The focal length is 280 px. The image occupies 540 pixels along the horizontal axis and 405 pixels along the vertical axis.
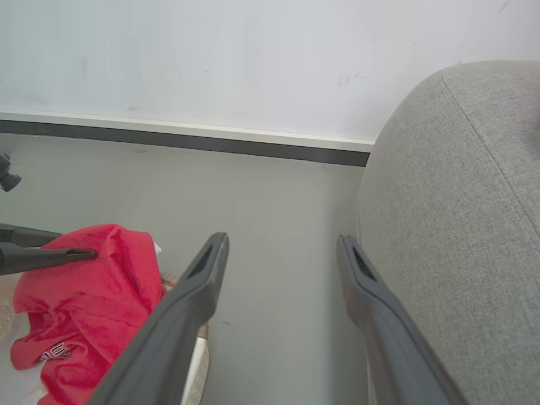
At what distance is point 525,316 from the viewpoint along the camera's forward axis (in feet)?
0.392

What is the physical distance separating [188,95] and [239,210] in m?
0.273

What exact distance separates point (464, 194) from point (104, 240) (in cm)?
32.6

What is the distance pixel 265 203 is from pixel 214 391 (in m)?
0.350

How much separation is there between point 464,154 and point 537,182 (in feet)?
0.177

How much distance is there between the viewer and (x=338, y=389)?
0.346m

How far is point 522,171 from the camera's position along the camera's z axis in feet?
0.532

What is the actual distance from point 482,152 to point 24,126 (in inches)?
38.51

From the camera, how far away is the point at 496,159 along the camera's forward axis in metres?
0.179

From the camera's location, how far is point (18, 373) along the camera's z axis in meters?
0.308

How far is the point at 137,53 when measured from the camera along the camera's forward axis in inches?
22.52

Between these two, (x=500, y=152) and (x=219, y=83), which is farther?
(x=219, y=83)

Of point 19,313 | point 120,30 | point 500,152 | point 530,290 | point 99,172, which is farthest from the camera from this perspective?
point 99,172

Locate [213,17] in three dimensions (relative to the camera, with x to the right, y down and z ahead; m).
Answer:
(-0.099, -0.322, 0.506)

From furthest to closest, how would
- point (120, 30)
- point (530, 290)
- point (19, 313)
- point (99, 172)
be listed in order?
1. point (99, 172)
2. point (120, 30)
3. point (19, 313)
4. point (530, 290)

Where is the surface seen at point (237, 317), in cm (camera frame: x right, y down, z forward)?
(-5.2, 17.8, 41.9)

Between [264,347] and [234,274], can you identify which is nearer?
[264,347]

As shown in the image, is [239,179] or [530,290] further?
[239,179]

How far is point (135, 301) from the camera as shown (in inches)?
11.02

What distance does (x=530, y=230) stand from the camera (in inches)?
5.47

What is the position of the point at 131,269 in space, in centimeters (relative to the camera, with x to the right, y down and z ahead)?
(-14.4, 7.0, 28.9)

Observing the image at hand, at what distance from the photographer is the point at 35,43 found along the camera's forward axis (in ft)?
1.939

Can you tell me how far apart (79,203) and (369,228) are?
577 mm
